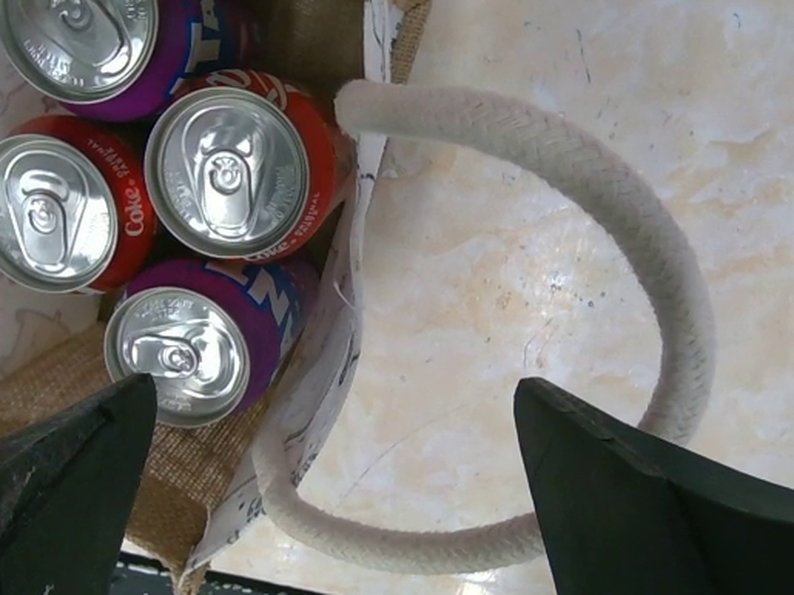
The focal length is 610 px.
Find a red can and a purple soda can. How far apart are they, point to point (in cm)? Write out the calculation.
Red can: pixel (250, 168), depth ≈ 19.1 cm
Purple soda can: pixel (107, 22), depth ≈ 18.1 cm
Offset in the image plane ≈ 6.0 cm
Depth offset = 19.1 − 18.1 = 1.0 cm
Straight-line distance = √(offset in the image plane² + depth offset²) = √(6.0² + 1.0²) = 6.1 cm
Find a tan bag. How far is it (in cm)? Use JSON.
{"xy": [295, 0], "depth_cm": 27.7}
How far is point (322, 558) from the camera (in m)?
0.373
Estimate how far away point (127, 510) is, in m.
0.132
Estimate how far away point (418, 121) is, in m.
0.112
